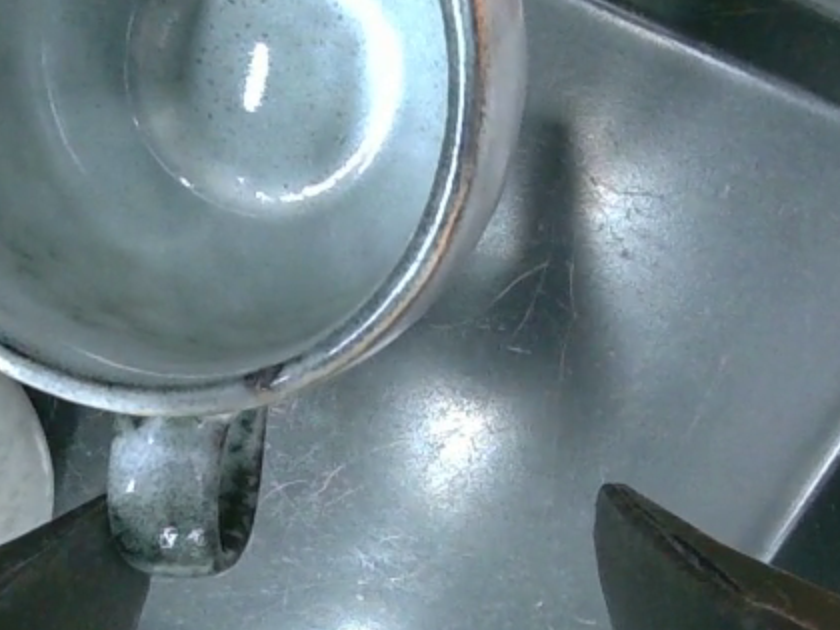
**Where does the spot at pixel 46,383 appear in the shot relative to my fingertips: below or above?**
The spot at pixel 46,383 appears above the fingertips in the shot.

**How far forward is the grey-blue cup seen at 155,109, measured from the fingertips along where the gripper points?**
7 centimetres in the pointing direction.

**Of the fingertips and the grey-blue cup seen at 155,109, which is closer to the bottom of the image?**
The fingertips are nearer the bottom of the image than the grey-blue cup seen at 155,109.

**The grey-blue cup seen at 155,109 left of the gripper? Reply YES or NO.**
YES

